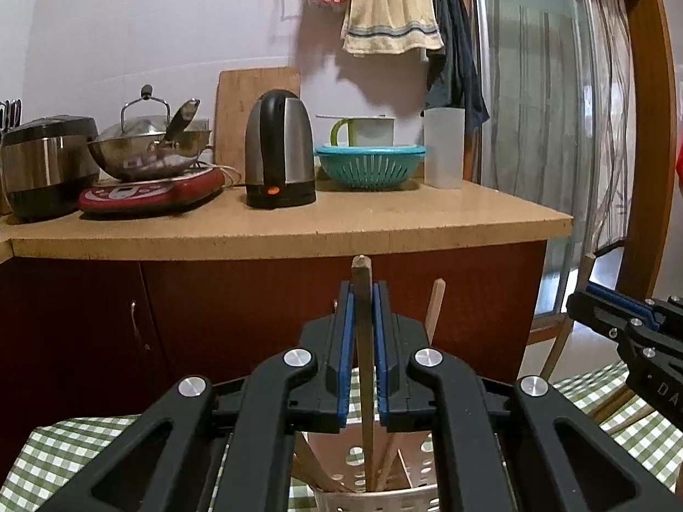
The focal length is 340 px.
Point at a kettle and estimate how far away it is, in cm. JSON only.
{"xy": [280, 168], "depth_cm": 62.1}
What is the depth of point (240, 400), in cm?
6.6
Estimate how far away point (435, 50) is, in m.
0.920
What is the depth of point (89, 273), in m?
0.447
